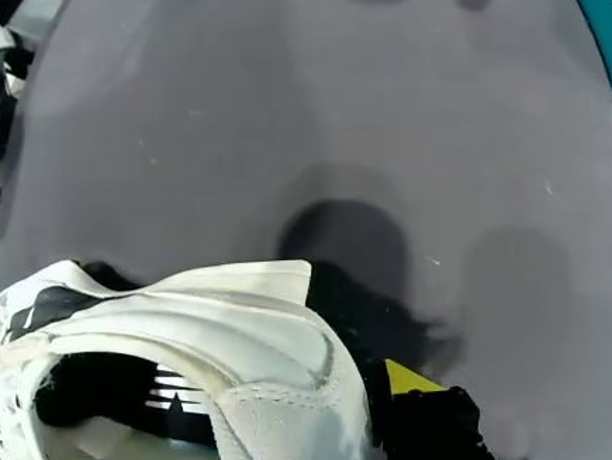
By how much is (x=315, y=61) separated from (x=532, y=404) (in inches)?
10.59

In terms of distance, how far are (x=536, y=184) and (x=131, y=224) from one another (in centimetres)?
25.6

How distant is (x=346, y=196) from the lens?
6.02 inches

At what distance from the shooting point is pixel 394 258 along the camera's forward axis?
0.489 ft

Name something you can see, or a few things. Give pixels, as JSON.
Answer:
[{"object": "shoe", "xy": [272, 415]}]

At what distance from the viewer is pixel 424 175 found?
14.7 cm

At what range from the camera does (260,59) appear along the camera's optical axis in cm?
16.2

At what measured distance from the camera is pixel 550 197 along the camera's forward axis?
13.5 cm

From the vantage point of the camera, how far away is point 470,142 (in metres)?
0.143

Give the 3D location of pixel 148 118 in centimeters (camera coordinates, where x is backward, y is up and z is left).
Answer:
(-17.2, 7.6, 11.0)

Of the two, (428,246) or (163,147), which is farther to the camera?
(163,147)

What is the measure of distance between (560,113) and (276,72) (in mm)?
188

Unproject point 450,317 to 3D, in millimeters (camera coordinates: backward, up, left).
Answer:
(-144, -48, -79)

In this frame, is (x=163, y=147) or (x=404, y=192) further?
(x=163, y=147)

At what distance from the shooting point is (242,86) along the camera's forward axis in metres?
0.163

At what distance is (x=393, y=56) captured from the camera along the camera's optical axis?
150mm

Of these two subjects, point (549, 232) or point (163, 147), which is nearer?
point (549, 232)

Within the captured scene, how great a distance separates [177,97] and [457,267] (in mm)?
201
